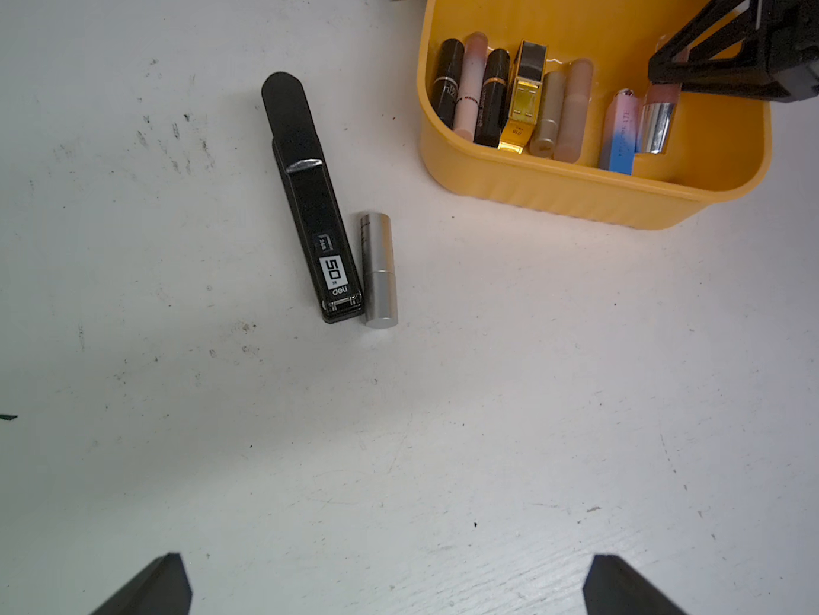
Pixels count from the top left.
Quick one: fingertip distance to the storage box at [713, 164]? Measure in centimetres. About 36.4 centimetres from the storage box at [713, 164].
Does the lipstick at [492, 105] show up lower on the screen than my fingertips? No.
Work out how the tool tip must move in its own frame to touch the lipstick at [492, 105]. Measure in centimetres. The gripper should go 7.2 centimetres to the right, 10.7 centimetres up and 29.3 centimetres forward.
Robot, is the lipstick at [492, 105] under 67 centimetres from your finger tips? yes
